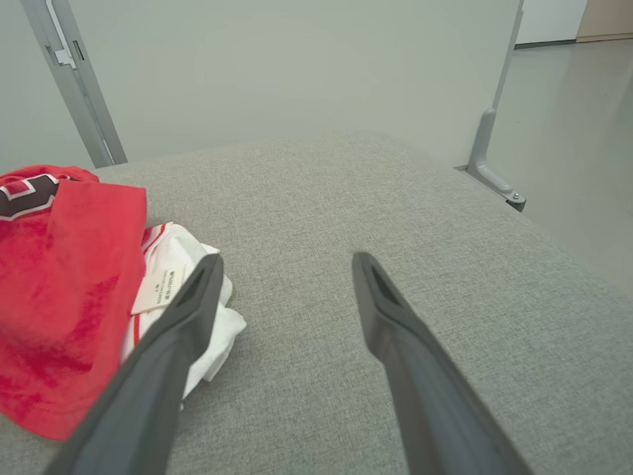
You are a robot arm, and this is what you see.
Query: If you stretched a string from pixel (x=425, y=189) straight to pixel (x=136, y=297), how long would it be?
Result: About 0.278 meters.
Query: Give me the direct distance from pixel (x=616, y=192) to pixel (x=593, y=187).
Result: About 0.079 meters.
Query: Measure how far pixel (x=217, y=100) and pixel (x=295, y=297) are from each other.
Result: About 0.532 meters.
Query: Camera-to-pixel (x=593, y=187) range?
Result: About 1.402 meters.
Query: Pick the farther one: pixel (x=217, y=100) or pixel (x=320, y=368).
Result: Pixel (x=217, y=100).
